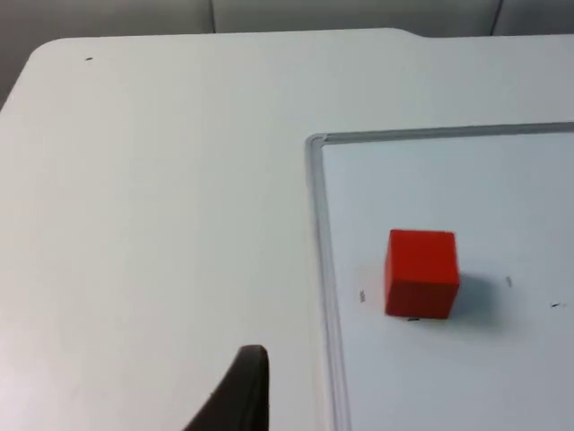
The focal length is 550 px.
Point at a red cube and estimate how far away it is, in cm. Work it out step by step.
Location: (421, 267)
Edges: (421, 231), (421, 317)
Span in pixels = 317 − 231 = 86 px
Physical span ≈ 6.8 cm
Depth = focal length × physical span ÷ span in pixels = 550 × 6.8 ÷ 86 = 43.5 cm
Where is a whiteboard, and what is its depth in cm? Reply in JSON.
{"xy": [491, 367], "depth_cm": 41.0}
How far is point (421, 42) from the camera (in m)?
0.718
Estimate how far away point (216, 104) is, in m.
0.634
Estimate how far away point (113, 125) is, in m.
0.611
